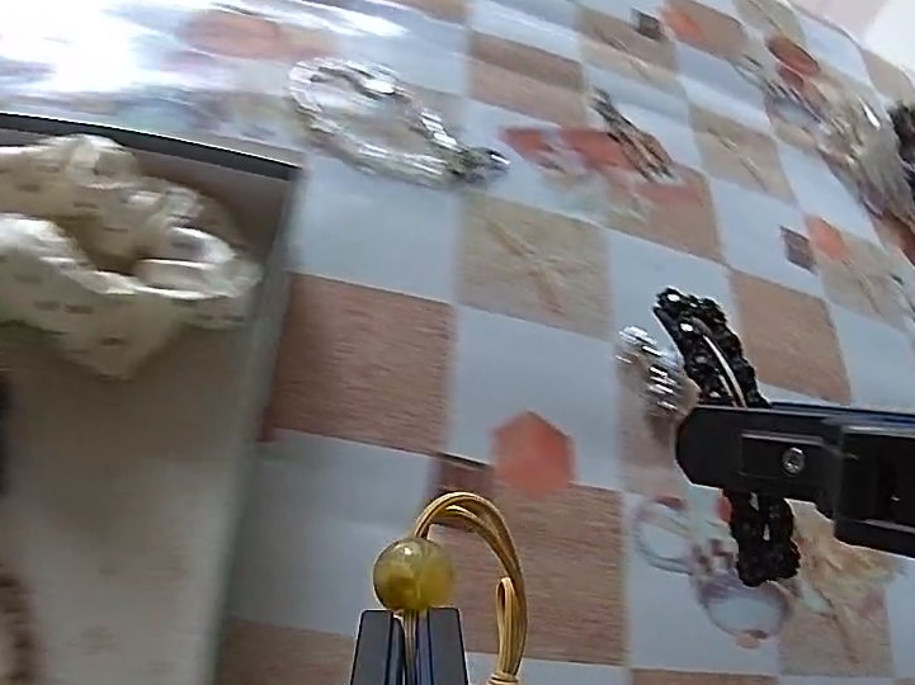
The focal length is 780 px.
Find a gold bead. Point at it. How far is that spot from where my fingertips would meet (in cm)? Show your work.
Where the fingertips would meet: pixel (411, 635), depth ≈ 13.1 cm
Gold bead: pixel (414, 574), depth ≈ 12.7 cm
Forward = object depth − fingertip depth = 12.7 − 13.1 = -0.4 cm
Right of the fingertips ≈ 0.0 cm
Down from the fingertips ≈ -1.2 cm
Straight-line distance = √(forward² + right² + down²) = √((-0.4)² + 0.0² + (-1.2)²) = 1.3 cm
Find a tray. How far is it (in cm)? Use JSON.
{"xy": [118, 591], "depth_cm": 20.7}
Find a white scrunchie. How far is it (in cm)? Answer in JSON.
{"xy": [55, 202], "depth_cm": 21.6}
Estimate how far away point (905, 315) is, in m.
0.378
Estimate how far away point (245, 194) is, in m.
0.261
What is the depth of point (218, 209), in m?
0.262
